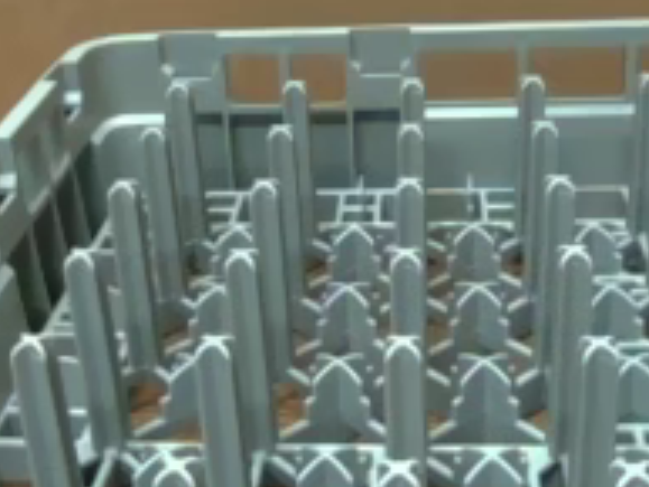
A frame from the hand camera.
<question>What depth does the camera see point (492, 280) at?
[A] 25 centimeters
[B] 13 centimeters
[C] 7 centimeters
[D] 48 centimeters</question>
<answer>[D]</answer>
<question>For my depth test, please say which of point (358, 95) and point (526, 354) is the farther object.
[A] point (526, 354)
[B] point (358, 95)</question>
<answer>[B]</answer>
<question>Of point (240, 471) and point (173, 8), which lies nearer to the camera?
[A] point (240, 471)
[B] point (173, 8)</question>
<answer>[A]</answer>
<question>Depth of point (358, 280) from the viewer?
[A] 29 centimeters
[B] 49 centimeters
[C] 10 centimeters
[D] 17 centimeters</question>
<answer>[B]</answer>
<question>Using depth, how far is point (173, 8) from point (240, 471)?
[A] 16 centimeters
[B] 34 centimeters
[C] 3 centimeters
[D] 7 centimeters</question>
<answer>[B]</answer>
